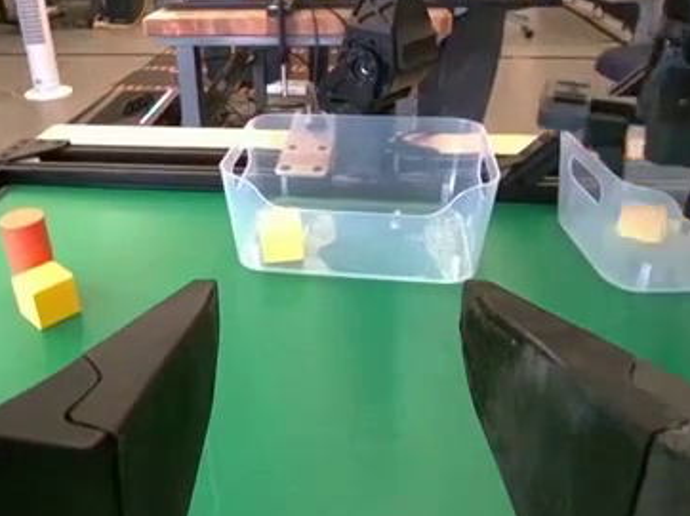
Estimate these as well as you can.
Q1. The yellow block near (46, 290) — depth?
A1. 0.398 m, roughly.

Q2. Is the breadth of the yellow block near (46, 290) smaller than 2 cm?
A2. no

